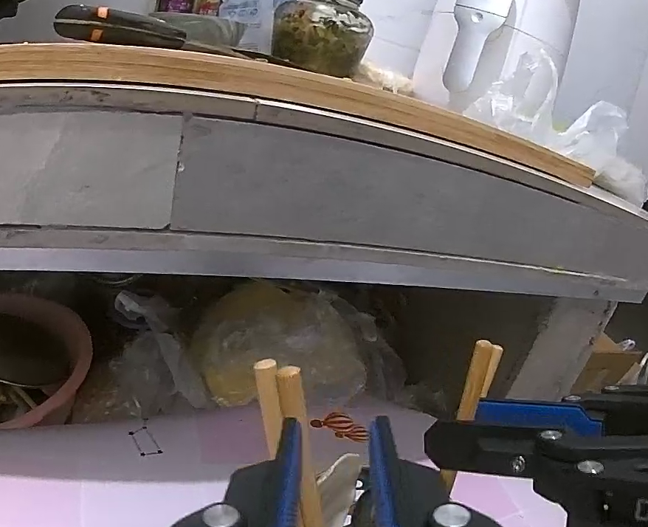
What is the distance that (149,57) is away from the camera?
186 mm

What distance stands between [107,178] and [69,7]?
121mm

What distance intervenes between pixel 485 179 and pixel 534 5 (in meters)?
0.463

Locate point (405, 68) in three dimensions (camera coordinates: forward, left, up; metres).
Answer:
(0.800, -0.151, 0.375)

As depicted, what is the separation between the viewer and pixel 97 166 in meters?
0.188

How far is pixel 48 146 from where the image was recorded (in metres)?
0.175

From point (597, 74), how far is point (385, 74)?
72.1cm

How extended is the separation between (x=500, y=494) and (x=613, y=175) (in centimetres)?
41.9

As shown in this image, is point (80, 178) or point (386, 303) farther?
point (386, 303)

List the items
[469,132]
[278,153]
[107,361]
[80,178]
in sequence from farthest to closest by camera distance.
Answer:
[107,361] > [469,132] > [278,153] > [80,178]

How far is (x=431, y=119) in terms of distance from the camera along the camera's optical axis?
0.828 ft

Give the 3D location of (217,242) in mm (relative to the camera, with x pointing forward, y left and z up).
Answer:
(225, 54, 11)

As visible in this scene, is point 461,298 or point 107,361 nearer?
point 107,361

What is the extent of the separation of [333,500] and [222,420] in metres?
0.252

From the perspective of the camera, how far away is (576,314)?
453mm

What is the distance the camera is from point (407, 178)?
0.246 metres

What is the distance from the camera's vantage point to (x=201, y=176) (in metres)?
0.208

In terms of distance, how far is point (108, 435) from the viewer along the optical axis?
340mm

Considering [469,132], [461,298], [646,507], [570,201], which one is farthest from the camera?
[461,298]

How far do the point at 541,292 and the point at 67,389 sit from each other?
48.7 centimetres

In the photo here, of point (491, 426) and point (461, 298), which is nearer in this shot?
point (491, 426)

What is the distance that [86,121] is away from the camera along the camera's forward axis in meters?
0.178

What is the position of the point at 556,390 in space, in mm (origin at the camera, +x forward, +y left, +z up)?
(516, -302, -158)
